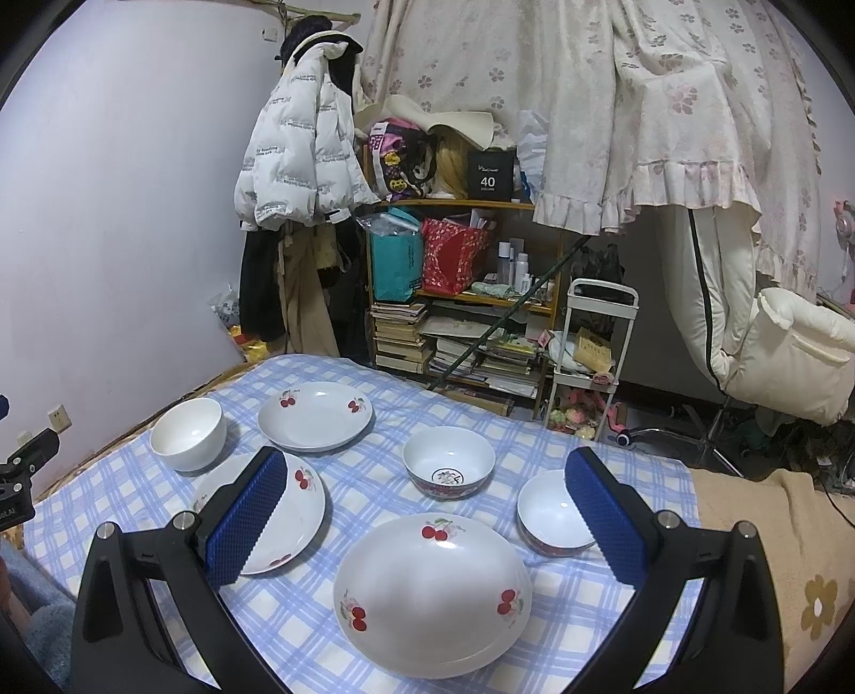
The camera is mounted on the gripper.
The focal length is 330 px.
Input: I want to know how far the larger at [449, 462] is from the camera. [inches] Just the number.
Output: 17.1
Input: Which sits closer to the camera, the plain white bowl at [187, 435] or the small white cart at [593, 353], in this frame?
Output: plain white bowl
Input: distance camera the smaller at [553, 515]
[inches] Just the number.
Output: 13.7
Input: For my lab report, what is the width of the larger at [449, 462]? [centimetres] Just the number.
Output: 11.6
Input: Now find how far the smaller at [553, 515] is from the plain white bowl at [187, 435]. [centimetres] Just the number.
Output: 56.1
